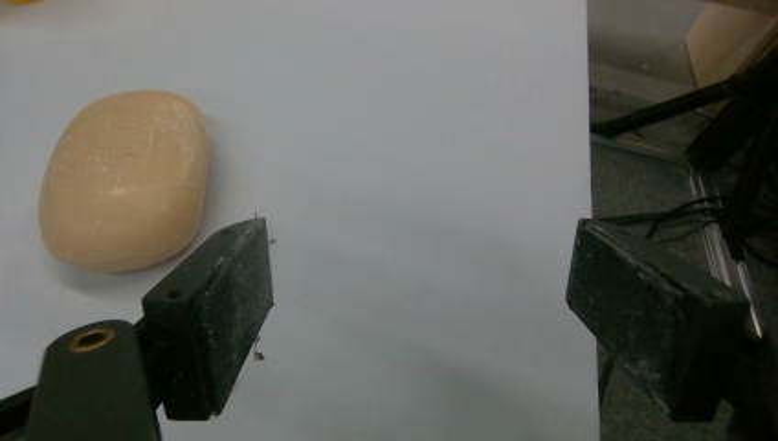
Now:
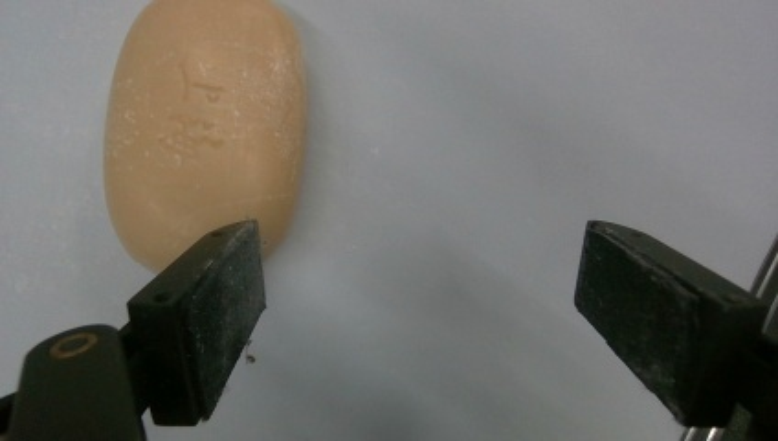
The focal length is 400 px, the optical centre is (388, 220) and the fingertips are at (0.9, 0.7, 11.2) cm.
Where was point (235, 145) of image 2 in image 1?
[150, 154]
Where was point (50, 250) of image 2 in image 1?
out of view
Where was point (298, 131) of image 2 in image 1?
[201, 150]
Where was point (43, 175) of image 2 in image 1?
out of view
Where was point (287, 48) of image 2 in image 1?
[189, 108]
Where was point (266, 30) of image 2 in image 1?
[174, 101]
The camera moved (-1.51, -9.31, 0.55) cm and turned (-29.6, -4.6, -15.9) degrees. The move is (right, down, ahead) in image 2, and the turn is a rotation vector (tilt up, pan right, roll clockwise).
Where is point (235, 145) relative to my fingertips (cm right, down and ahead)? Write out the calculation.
In image 1: (150, 154)
Lens distortion: small
With the camera's turn undone = (150, 154) rotated by (29.6, 4.6, 15.9) degrees = (192, -176)
Disparity in y = -176 - 145 = -321 px
Pixels from centre = -176 - 220 = -396 px
Depth = (focal length * move down - pixels from centre * move ahead) / disparity = (400 * (-9.31) - (-396) * 0.55) / (-321) = (-3724 - (-217.8)) / (-321) = -3506.2 / (-321) = 10.9 cm
Right of the camera = (x - centre x) * depth / focal length = (235 - 388) * 10.9 / 400 = -4.2 cm
Down from the camera = (y - centre y) * depth / focal length = (145 - 220) * 10.9 / 400 = -2.0 cm
Offset = (right, down, depth) - fingertips = (-4.2, -2.0, 10.9) - (0.9, 0.7, 11.2) = (-5.1, -2.7, -0.3) cm
Would the fingertips close on that exact spot? no
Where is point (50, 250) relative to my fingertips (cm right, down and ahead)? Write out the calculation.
In image 1: out of view, so can't triangulate
Estimated depth ~ 12.8 cm
Right of the camera = (x - centre x) * depth / focal length = (50 - 388) * 12.8 / 400 = -10.8 cm
Down from the camera = (y - centre y) * depth / focal length = (250 - 220) * 12.8 / 400 = 1.0 cm
Offset = (right, down, depth) - fingertips = (-10.8, 1.0, 12.8) - (0.9, 0.7, 11.2) = (-11.7, 0.3, 1.6) cm
Would the fingertips close on that exact spot? no
